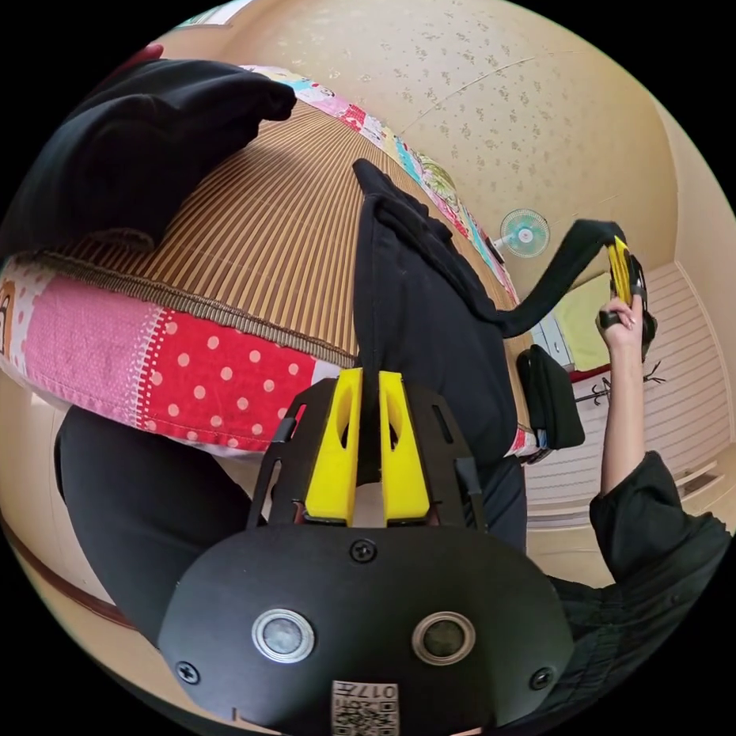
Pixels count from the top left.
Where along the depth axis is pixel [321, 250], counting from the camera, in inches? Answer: 9.8
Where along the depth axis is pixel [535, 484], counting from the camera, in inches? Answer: 91.7
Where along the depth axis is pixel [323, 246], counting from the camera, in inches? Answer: 10.0
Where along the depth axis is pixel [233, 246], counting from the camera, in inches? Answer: 6.9
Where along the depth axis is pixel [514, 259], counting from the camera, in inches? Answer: 73.5
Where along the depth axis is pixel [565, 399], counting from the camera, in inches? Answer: 28.6
